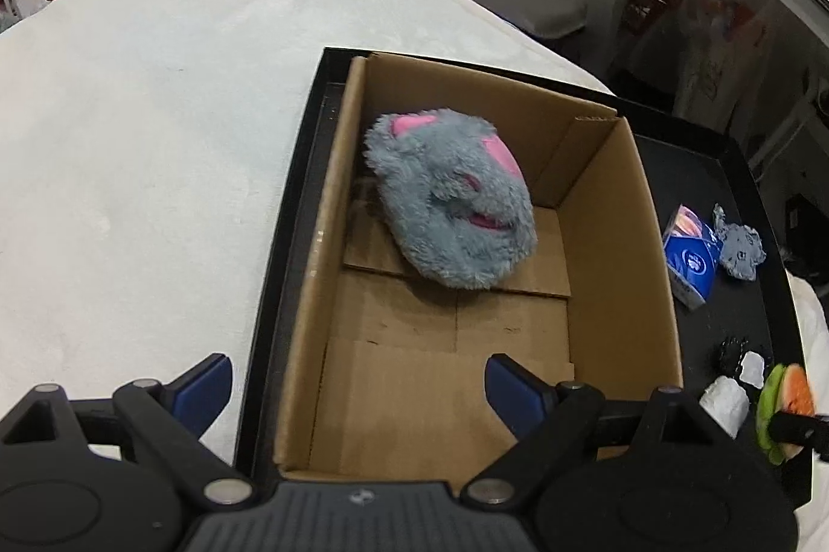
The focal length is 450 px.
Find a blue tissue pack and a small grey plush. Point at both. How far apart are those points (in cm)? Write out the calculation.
Blue tissue pack: at (692, 246), depth ≈ 26.6 cm
Small grey plush: at (454, 195), depth ≈ 20.4 cm
Offset in the image plane ≈ 20.2 cm
Depth offset = 26.6 - 20.4 = 6.2 cm
Total distance = √(offset in the image plane² + depth offset²) = √(20.2² + 6.2²) = 21.1 cm
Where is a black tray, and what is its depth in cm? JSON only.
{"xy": [695, 167], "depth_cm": 33.8}
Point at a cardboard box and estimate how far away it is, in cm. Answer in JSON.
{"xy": [383, 396], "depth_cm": 21.6}
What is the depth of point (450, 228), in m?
0.213
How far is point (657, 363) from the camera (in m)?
0.158
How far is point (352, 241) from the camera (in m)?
0.258
